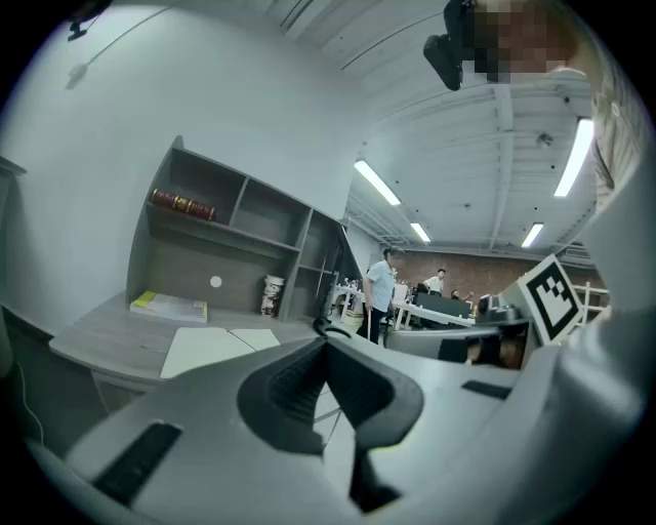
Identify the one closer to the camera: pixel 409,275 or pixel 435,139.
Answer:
pixel 435,139
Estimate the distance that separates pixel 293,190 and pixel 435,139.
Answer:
approximately 2.14 m
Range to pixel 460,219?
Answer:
approximately 3.01 m
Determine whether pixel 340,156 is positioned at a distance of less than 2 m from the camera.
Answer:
yes
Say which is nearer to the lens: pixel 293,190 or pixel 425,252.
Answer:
pixel 293,190
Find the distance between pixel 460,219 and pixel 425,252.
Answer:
approximately 1.89 m
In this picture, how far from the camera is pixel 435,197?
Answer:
approximately 2.63 m
